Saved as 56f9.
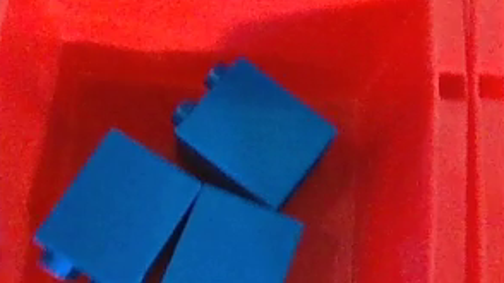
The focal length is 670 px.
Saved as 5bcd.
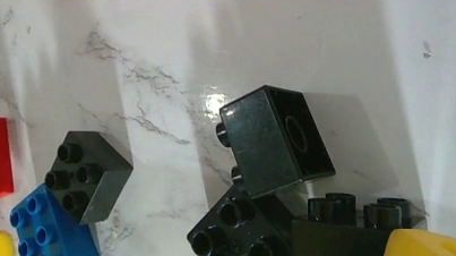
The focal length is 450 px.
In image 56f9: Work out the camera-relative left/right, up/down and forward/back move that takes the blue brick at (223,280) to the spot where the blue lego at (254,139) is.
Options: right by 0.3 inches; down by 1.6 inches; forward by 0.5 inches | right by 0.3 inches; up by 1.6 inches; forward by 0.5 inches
right by 0.3 inches; up by 1.6 inches; forward by 0.5 inches
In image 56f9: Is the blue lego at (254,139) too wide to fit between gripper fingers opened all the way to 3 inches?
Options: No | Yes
No
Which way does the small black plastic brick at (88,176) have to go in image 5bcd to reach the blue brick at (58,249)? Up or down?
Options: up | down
down
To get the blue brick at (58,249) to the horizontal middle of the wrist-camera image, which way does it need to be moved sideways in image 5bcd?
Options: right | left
right
